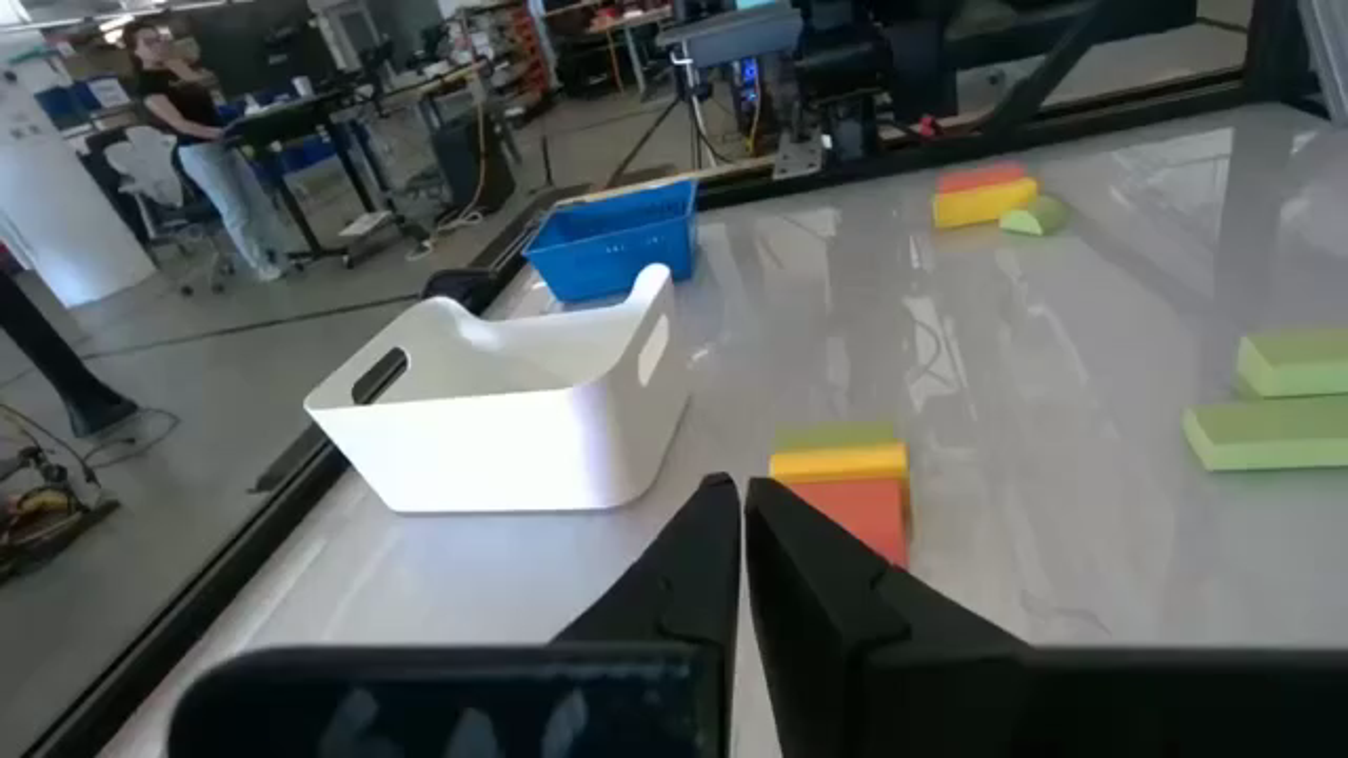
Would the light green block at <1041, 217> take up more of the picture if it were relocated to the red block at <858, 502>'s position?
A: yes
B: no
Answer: A
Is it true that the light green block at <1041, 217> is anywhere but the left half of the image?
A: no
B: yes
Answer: B
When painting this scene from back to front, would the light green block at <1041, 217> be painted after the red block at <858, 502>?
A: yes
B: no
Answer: B
